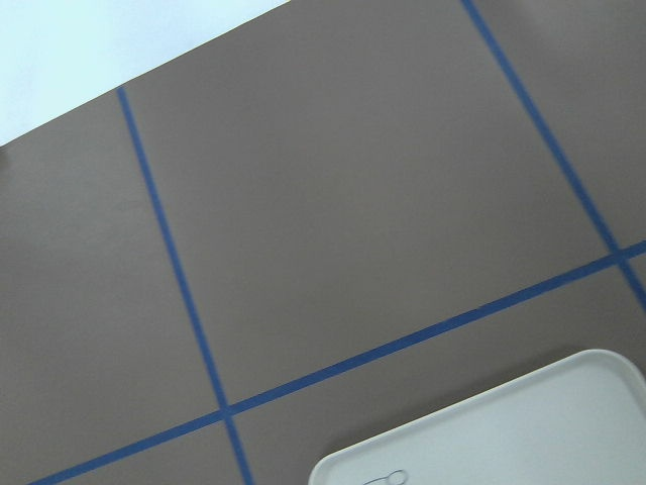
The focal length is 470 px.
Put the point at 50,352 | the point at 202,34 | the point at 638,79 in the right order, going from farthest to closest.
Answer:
the point at 202,34 > the point at 50,352 > the point at 638,79

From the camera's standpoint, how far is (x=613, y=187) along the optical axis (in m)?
0.43

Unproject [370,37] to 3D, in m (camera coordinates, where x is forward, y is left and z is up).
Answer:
(0.512, -0.052, 0.226)

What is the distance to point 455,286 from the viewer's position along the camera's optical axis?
445 millimetres

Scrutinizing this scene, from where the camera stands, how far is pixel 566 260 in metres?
0.43

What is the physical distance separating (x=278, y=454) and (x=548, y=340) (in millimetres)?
272

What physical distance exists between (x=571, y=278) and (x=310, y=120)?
11.90 inches

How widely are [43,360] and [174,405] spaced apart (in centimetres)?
16.7

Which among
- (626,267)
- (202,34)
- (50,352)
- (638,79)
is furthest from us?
(202,34)

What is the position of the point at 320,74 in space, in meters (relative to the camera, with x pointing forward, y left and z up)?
(0.516, 0.003, 0.188)

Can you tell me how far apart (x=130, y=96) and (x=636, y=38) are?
547 millimetres

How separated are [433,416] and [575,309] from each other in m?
0.16

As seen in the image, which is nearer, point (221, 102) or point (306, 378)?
point (306, 378)

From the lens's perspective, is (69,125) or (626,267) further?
(69,125)

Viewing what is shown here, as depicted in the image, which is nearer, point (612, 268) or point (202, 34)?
point (612, 268)

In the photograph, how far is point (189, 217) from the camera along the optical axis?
516mm

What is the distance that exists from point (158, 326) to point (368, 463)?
0.832 ft

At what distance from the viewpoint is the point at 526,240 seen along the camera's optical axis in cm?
43.9

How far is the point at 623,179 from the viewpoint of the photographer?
432mm

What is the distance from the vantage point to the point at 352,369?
45.0 centimetres

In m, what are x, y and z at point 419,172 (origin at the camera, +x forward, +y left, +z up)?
(0.473, -0.097, 0.074)

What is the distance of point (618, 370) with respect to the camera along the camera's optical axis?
40.0cm

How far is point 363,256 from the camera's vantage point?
469mm
